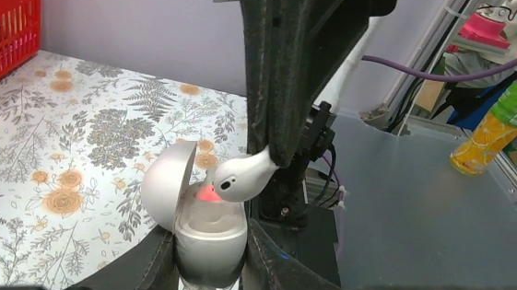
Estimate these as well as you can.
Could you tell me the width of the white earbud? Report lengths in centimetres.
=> 1.9 cm
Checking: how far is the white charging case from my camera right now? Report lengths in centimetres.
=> 11.2 cm
